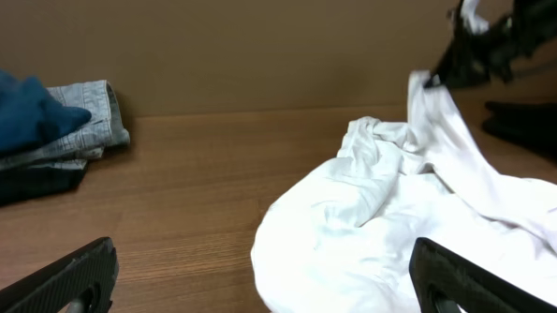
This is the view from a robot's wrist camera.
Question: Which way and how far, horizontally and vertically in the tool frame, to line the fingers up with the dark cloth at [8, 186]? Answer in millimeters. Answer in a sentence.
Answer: Go 308 mm to the left and 131 mm down.

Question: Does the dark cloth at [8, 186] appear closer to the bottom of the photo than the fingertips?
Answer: No.

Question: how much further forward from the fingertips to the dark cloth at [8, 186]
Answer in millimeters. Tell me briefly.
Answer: About 229 mm, forward only.

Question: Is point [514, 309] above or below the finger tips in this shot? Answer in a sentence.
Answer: In the shot, point [514, 309] is below the finger tips.

